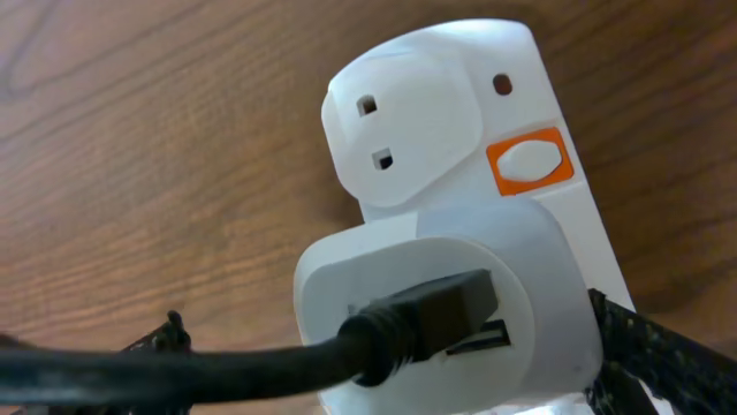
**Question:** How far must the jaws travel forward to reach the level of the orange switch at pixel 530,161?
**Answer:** 1.1 inches

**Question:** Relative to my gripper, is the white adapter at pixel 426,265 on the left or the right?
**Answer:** right

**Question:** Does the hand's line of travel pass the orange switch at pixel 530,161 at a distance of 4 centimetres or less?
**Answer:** no

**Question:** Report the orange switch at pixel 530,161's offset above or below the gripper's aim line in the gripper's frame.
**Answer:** 1.5 inches up

